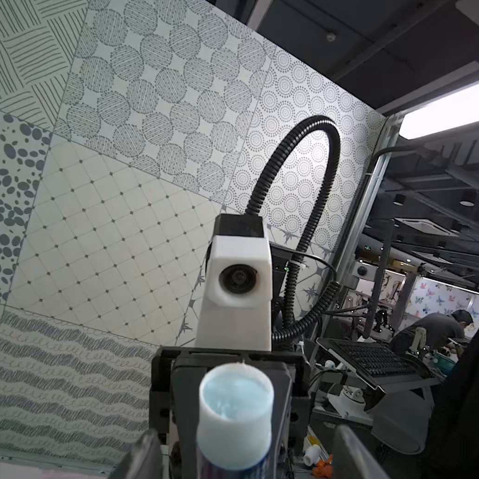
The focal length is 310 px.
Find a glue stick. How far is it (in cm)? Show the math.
Pixel: (235, 386)
Endpoints: (197, 457), (266, 461)
Size in the image = sqrt((266 - 197)^2 + (461 - 457)^2) = 69 px
True size: about 2.3 cm
Depth = focal length * true size / size in the image = 310 * 2.3 / 69 = 10.3 cm
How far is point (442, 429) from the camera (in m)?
0.97
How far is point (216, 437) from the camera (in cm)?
9.7
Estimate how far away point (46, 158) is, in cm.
61.8
